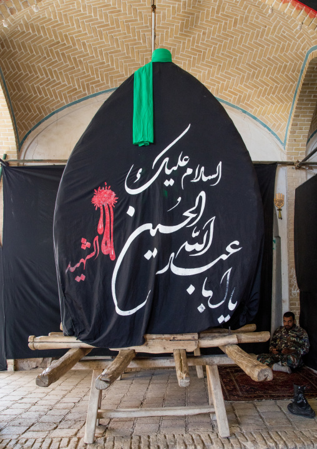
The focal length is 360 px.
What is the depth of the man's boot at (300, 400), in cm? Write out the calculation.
Opposite edges: (302, 385), (302, 416)
Real size ≈ 28.2 cm
Apparent size = 416 - 385 = 31 px
Depth = focal length × real size / apparent size = 360 × 28.2 / 31 = 327.5 cm
